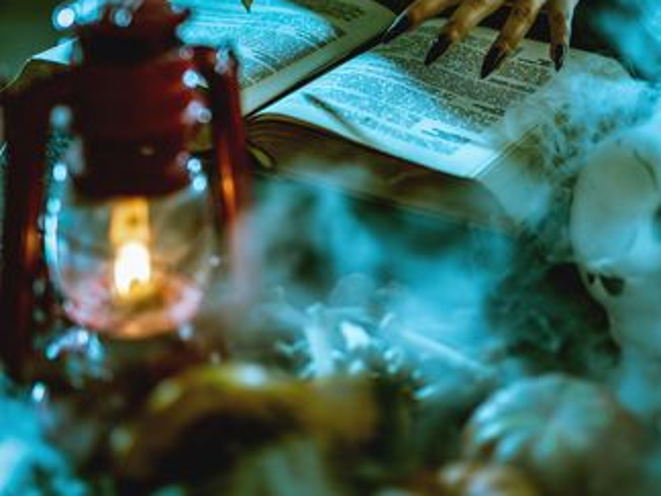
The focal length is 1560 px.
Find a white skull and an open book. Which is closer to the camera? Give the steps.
White skull: pixel (639, 270), depth ≈ 91.4 cm
Open book: pixel (378, 101), depth ≈ 107.7 cm
Depths: 91.4 < 107.7
Closer: white skull
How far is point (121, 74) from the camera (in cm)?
79.3
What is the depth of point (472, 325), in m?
0.938
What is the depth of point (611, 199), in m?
0.929
